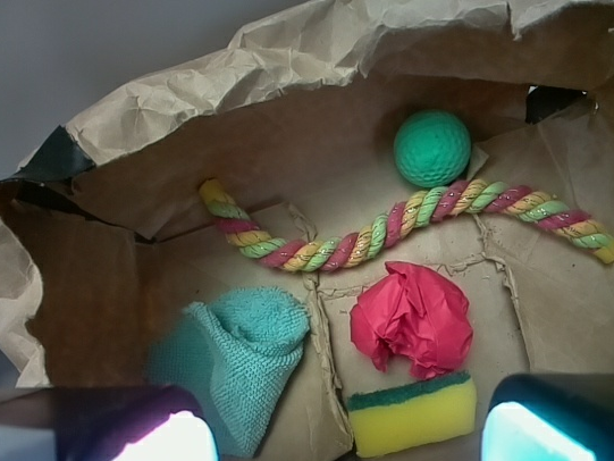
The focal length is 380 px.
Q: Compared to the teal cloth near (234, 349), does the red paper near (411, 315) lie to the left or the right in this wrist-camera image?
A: right
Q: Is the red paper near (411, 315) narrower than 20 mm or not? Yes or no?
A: no
